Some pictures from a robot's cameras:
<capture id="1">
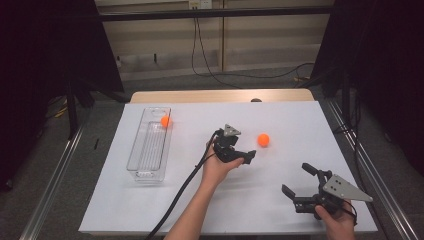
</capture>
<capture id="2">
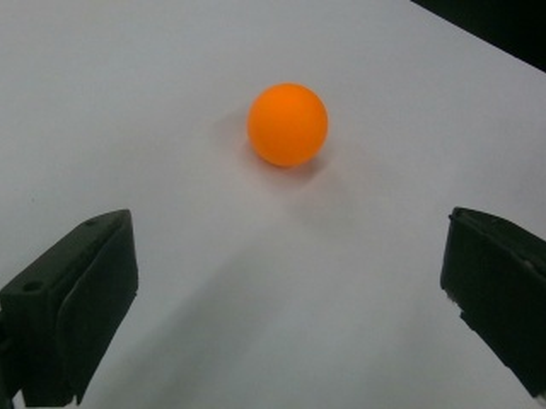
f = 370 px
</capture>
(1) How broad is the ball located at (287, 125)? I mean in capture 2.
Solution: 3.9 cm
